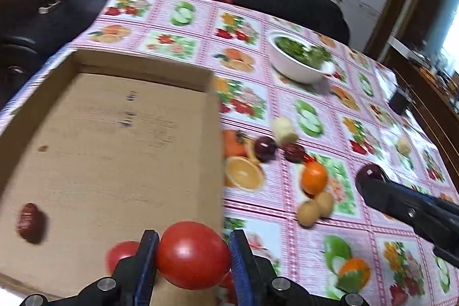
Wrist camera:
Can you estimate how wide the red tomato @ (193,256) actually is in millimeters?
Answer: 34
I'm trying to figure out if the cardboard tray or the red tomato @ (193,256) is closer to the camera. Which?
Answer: red tomato
